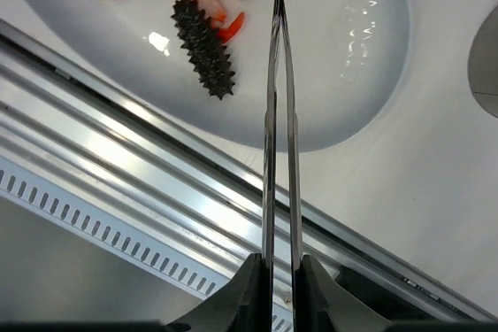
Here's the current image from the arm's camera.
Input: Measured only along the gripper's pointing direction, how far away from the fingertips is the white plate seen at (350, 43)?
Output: About 8.0 inches along the axis.
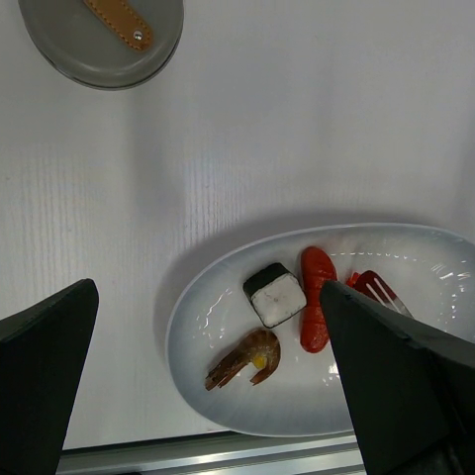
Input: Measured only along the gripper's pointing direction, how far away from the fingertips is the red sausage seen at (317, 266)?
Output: About 4.4 inches along the axis.
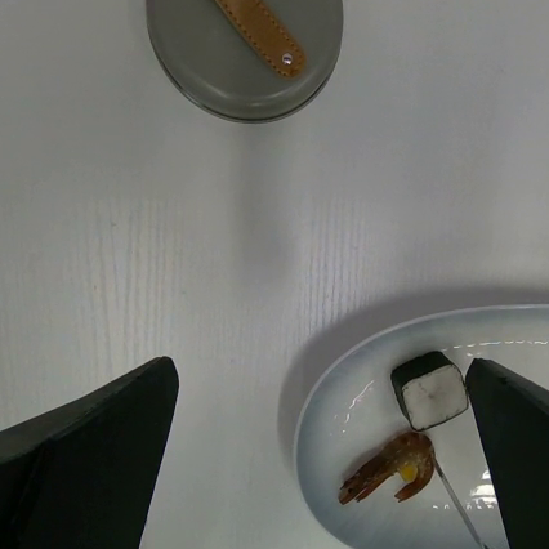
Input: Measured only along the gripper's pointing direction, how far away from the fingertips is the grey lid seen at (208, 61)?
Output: About 7.5 inches along the axis.
